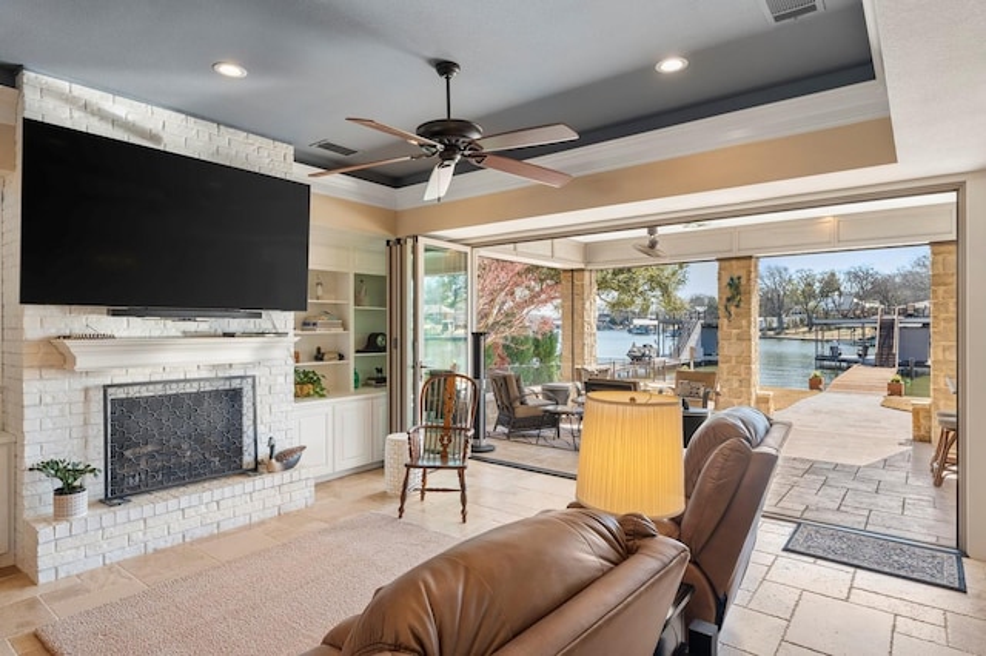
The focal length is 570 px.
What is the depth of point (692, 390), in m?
6.730
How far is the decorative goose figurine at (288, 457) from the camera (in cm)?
445.7
